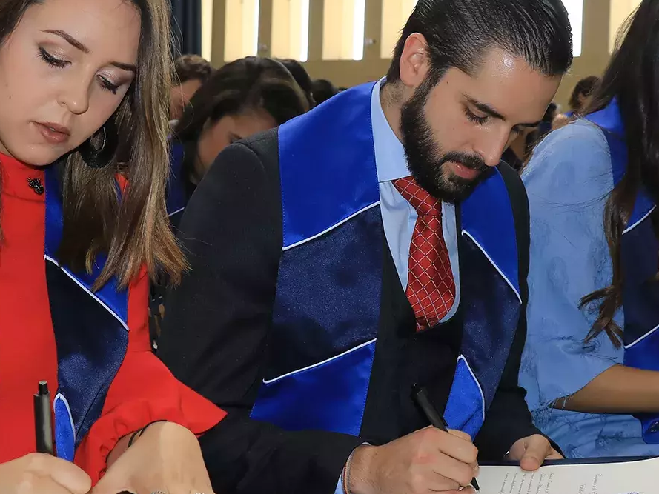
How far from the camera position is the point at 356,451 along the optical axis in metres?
1.55

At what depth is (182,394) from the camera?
1.54m

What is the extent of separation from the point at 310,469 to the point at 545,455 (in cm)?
32

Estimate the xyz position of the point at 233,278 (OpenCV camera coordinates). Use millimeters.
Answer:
(-120, 39, 1636)

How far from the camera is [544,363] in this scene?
6.26ft

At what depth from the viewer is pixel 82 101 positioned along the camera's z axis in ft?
4.68

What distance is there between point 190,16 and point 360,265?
16581mm

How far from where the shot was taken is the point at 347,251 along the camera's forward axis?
1677mm

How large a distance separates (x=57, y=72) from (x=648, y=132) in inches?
38.5

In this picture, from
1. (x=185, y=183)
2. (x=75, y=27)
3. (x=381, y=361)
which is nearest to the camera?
(x=75, y=27)

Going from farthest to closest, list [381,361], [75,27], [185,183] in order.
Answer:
[185,183], [381,361], [75,27]

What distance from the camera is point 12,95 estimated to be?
1.42 m

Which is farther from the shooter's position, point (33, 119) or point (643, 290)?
point (643, 290)

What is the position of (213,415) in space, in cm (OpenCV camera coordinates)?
(-14, 20, 154)

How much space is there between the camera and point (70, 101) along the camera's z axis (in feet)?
4.67

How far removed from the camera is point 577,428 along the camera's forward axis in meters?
1.94

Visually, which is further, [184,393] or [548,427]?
[548,427]

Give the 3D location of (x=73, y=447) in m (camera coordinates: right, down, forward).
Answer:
(-0.29, 0.23, 1.50)

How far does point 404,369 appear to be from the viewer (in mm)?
1710

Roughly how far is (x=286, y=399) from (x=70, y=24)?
0.56 meters

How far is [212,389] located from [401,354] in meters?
0.26

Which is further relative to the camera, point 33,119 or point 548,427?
point 548,427

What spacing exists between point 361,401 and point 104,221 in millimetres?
404
